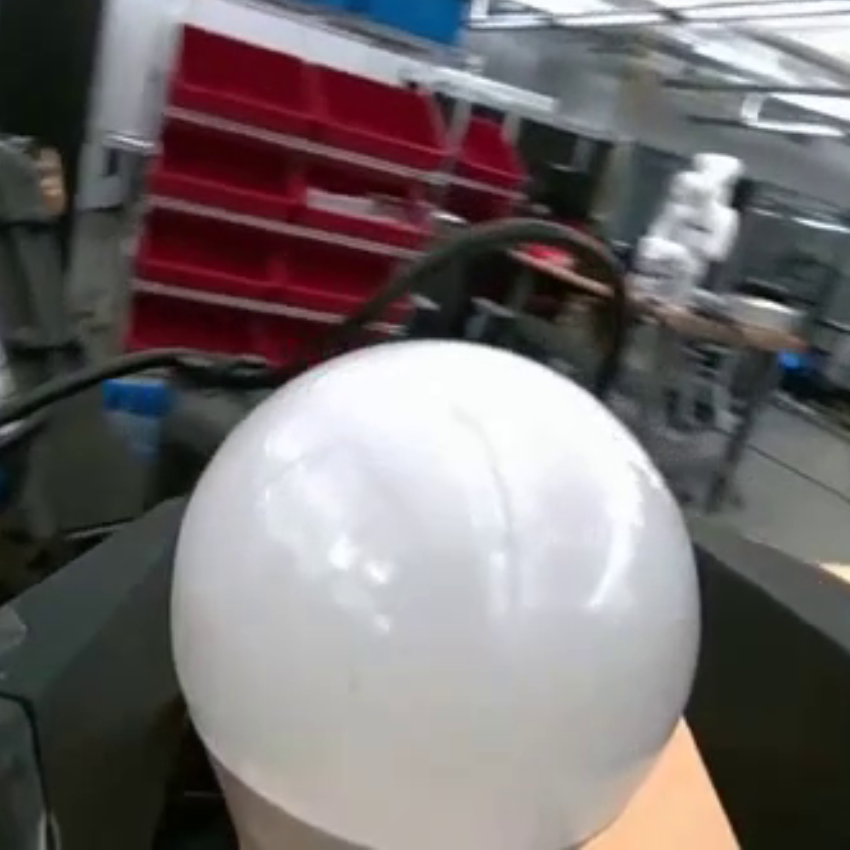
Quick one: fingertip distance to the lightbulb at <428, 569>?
30mm away.

